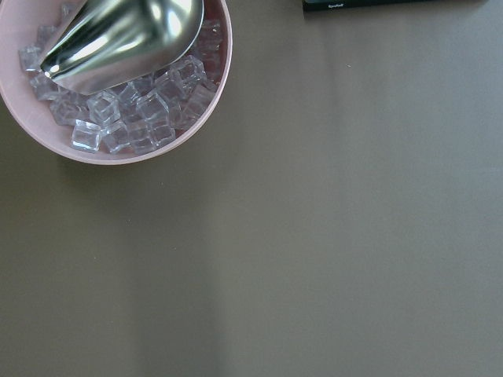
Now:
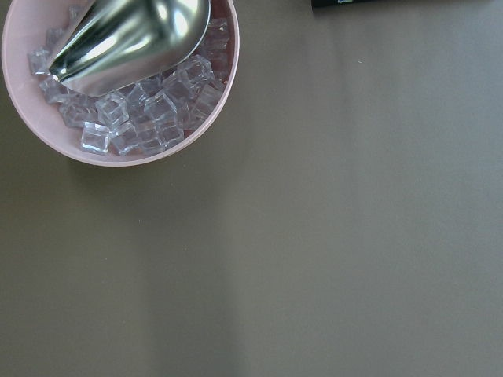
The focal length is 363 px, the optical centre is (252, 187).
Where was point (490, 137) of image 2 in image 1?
[473, 141]
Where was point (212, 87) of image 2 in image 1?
[204, 87]
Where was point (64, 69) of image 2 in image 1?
[56, 66]
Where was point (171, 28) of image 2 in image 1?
[165, 28]
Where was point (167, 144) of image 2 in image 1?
[158, 143]
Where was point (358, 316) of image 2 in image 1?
[345, 315]
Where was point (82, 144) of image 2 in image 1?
[73, 142]
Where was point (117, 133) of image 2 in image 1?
[108, 131]
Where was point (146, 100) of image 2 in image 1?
[138, 99]
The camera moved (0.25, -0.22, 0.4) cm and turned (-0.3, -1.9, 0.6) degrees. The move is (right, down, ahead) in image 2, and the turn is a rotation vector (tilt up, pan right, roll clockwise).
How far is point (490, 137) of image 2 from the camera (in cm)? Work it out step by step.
Same point in image 1: (473, 141)
Lens distortion: small
Without the rotation = (473, 141) rotated by (0.3, 1.9, -0.6) degrees = (489, 136)
Parallax in x = 489 - 490 = -1 px, too small to triangulate
Estimated depth ≈ 37.0 cm
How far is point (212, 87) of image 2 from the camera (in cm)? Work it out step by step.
Same point in image 1: (204, 87)
Lens distortion: small
Without the rotation = (204, 87) rotated by (0.3, 1.9, -0.6) degrees = (215, 86)
Parallax in x = 215 - 212 = 3 px, too small to triangulate
Estimated depth ≈ 32.0 cm
